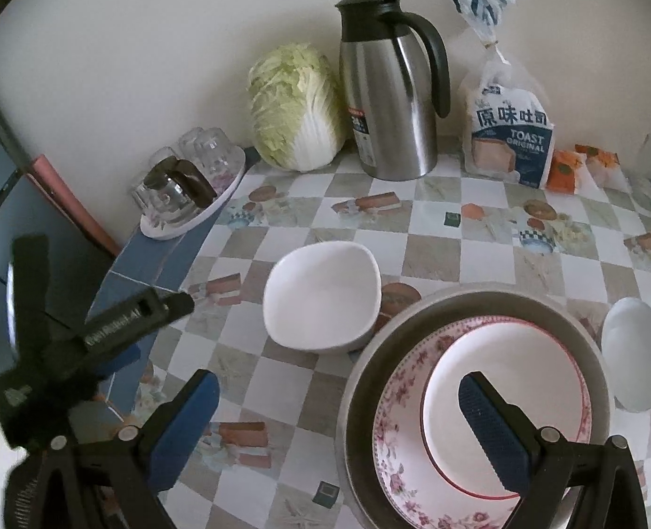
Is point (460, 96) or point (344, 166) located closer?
point (460, 96)

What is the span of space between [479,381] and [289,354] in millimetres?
239

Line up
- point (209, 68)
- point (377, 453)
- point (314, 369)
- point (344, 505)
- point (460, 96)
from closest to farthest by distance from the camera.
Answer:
point (377, 453), point (344, 505), point (314, 369), point (460, 96), point (209, 68)

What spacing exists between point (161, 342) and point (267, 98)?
1.230 ft

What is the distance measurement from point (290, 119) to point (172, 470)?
408 millimetres

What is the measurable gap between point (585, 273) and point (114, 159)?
1207 mm

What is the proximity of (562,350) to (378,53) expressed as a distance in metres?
0.35

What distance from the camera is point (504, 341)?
0.16m

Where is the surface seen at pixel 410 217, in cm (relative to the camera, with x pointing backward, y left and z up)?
(-36.3, -11.1, 6.2)

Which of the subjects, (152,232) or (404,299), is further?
(152,232)

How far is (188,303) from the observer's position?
7.99 inches

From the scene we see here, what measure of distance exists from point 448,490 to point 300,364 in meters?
0.19

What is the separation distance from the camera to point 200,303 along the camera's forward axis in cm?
37.7

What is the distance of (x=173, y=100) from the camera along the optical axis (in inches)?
20.69

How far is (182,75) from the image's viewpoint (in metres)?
0.47

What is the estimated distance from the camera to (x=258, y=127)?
393 millimetres

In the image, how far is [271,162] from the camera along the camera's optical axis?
1.485ft

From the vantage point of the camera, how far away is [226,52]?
0.41 meters

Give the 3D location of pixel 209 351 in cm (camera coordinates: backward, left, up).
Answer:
(-32.9, 14.7, -10.7)

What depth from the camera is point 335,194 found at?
0.43 metres

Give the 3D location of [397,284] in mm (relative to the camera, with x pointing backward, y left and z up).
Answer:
(-312, -80, -22)

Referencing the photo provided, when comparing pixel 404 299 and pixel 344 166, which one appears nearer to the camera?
pixel 404 299

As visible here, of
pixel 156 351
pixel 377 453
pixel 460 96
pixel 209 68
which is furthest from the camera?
pixel 209 68
